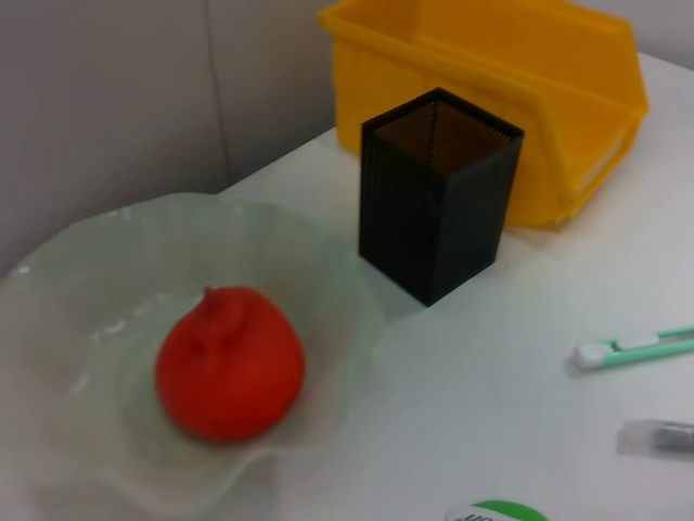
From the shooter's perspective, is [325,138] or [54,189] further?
[325,138]

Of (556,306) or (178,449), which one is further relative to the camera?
(556,306)

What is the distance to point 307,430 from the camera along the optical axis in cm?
33.1

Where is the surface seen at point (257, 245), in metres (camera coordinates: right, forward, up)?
(-0.053, 0.429, 0.011)

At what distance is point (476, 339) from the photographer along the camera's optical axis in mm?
420

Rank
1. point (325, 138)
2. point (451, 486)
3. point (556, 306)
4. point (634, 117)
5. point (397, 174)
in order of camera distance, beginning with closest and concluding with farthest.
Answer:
point (451, 486), point (397, 174), point (556, 306), point (634, 117), point (325, 138)

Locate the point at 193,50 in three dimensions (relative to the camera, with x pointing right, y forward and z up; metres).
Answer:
(-0.109, 0.497, 0.159)

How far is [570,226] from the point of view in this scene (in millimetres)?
500

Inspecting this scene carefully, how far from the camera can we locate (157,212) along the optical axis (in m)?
0.425

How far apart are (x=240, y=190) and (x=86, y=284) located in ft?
0.532

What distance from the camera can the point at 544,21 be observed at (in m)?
0.508

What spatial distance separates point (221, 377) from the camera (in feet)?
1.093

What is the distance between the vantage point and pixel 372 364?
0.405 m

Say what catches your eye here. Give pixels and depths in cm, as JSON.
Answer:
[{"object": "pen holder", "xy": [440, 195], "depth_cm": 37.3}, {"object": "trash can", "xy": [489, 77], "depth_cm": 42.0}]

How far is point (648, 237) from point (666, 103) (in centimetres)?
20.6

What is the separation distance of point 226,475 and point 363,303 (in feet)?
0.377

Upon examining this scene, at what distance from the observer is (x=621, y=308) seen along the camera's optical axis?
1.443 feet

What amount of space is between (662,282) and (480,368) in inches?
6.07
